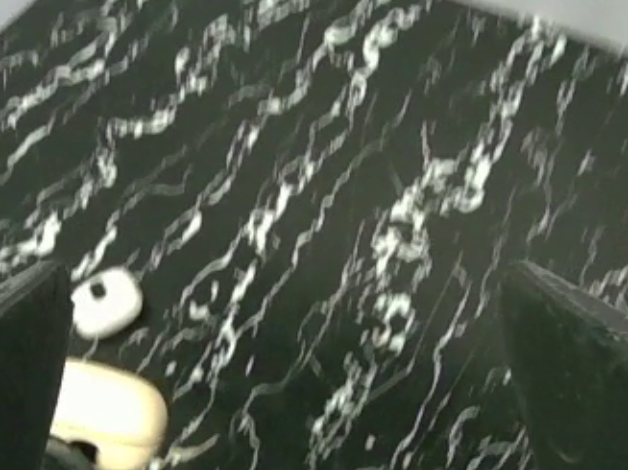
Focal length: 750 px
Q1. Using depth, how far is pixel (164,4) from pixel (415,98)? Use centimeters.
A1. 29.6 centimetres

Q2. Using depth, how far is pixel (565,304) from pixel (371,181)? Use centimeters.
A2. 51.2 centimetres

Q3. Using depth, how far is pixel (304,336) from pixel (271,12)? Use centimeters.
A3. 35.3 centimetres

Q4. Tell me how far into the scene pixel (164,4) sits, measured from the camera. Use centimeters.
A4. 77.2 centimetres

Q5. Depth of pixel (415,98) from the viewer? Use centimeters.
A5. 66.5 centimetres

